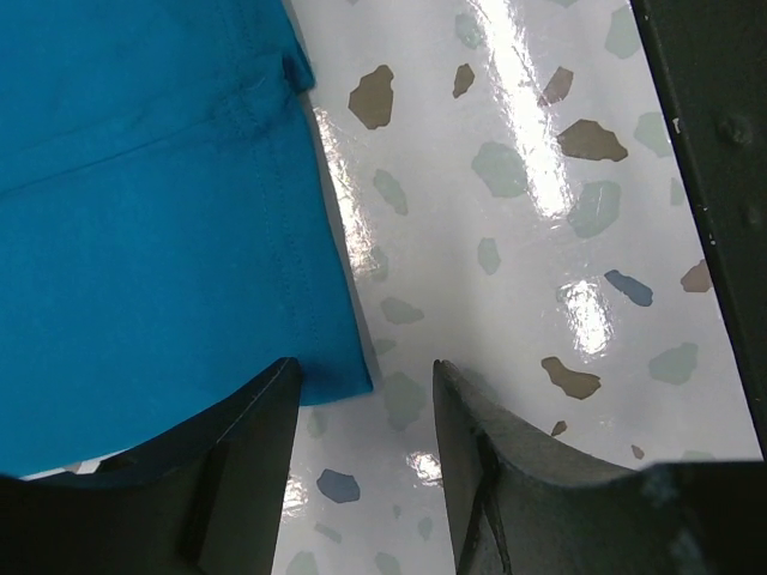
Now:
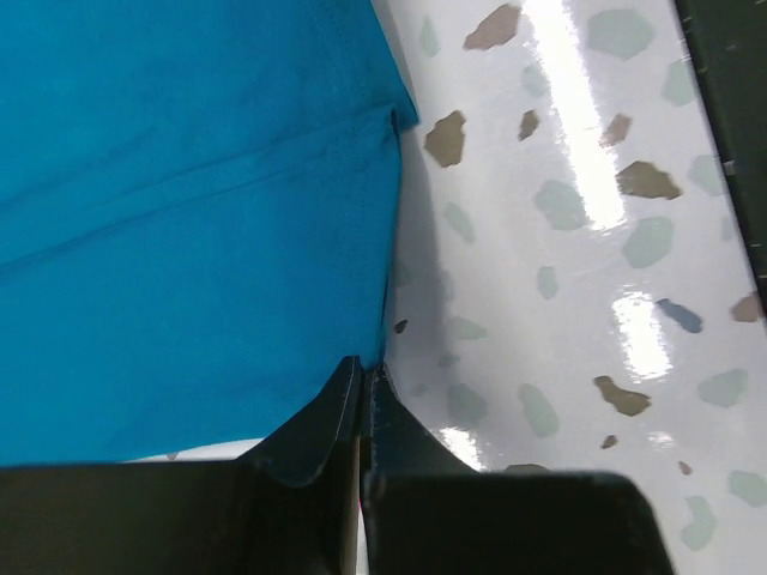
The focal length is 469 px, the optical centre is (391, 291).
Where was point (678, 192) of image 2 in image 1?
[625, 153]
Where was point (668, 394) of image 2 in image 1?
[618, 373]
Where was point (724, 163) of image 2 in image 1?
[671, 121]
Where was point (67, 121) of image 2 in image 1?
out of view
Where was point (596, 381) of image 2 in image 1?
[543, 363]
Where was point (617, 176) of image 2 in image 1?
[560, 137]
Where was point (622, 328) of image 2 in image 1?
[569, 304]
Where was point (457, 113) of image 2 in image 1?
[384, 67]
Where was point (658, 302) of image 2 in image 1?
[607, 274]
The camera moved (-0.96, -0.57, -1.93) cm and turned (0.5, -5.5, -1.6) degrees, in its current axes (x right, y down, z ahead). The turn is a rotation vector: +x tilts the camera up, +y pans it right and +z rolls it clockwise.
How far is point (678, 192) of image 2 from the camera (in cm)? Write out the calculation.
Same point in image 1: (625, 153)
Lens distortion: small
With the camera's turn undone = (625, 153) rotated by (-0.5, 5.5, 1.6) degrees = (688, 157)
Disparity in y = 157 - 192 = -35 px
Pixels from centre = 157 - 291 = -134 px
Depth = (focal length · move down - pixels from centre · move ahead) / disparity = (469 · (-0.57) - (-134) · (-1.93)) / (-35) = (-267.33 - 258.62) / (-35) = -525.95 / (-35) = 15.0 cm
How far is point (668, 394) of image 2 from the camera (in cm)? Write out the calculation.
Same point in image 1: (618, 373)
Lens distortion: small
With the camera's turn undone = (618, 373) rotated by (-0.5, 5.5, 1.6) degrees = (674, 389)
Disparity in x = 674 - 668 = 6 px, too small to triangulate
Depth ≈ 15.8 cm
